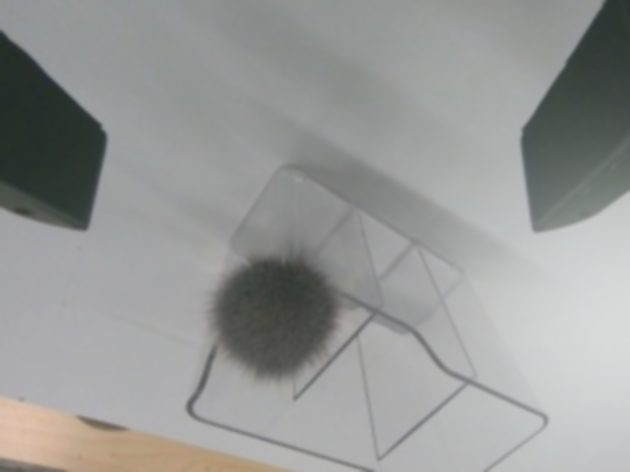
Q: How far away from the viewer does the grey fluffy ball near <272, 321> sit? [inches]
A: 3.4 inches
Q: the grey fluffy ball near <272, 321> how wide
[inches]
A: 1.0 inches
